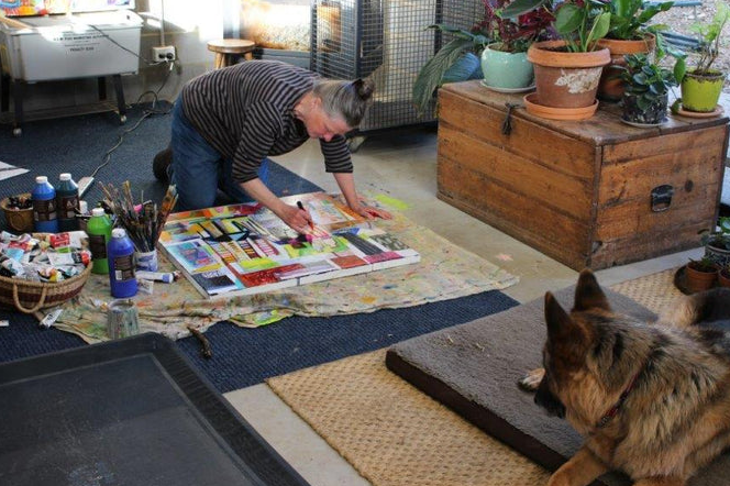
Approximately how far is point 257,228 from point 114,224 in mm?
517

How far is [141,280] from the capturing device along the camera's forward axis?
2.96m

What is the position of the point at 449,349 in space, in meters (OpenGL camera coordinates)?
(0.24, -0.30, -2.52)

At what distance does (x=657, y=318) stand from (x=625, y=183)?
2.04ft

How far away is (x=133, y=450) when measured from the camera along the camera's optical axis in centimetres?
115

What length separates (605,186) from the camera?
3.09 metres

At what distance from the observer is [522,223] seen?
3454 mm

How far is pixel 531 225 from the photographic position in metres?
3.41

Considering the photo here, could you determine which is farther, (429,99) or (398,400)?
(429,99)

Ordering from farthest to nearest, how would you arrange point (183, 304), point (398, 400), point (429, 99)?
point (429, 99), point (183, 304), point (398, 400)

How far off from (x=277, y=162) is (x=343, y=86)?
1.47 metres

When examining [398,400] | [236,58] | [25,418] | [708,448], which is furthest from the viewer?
[236,58]

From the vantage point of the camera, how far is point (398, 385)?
248cm

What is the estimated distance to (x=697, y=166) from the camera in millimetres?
3293

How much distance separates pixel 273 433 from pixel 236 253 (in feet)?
3.25

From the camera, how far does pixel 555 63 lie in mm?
3207

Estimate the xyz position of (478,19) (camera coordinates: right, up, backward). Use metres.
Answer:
(0.58, 1.14, -4.52)

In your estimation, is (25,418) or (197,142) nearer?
(25,418)

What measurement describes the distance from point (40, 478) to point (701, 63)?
2.95 metres

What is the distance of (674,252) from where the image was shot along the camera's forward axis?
11.1 feet

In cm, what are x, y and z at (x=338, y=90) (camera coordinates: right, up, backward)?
(-9, 50, -292)

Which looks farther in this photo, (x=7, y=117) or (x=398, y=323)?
(x=7, y=117)

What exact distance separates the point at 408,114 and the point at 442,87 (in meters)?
0.84
